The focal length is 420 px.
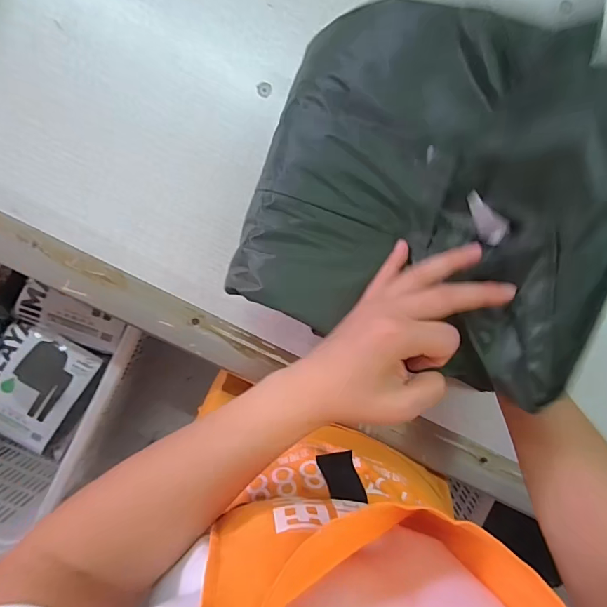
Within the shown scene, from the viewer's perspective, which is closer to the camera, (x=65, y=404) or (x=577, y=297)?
(x=577, y=297)

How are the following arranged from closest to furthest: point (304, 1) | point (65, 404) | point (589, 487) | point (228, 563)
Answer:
point (228, 563) → point (589, 487) → point (304, 1) → point (65, 404)

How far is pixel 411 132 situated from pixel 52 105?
0.377 m

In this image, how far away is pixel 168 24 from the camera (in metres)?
0.453

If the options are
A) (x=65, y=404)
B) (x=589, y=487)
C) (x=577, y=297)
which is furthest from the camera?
(x=65, y=404)

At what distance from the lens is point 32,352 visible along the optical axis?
98.6cm

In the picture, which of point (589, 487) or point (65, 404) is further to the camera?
point (65, 404)

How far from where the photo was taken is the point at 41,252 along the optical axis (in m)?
0.467

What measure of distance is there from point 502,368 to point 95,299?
409 mm

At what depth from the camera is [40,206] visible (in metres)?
0.467

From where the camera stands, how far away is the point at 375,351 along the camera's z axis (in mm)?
247

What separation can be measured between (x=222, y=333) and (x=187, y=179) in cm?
16.7

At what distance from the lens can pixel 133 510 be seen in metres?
0.260

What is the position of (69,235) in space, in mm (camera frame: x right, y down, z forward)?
(-241, -69, 464)

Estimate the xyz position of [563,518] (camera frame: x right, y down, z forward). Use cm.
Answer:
(19.2, 15.9, 28.8)

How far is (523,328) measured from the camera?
26.0 cm

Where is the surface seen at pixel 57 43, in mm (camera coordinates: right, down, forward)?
(-244, -260, 458)

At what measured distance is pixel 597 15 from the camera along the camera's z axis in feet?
0.784

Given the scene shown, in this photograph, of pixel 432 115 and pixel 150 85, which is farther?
pixel 150 85

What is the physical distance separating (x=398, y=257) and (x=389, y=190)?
50mm

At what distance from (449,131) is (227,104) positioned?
10.21 inches

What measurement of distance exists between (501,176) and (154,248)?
34.8 cm

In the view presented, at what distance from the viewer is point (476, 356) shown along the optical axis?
27.6 centimetres
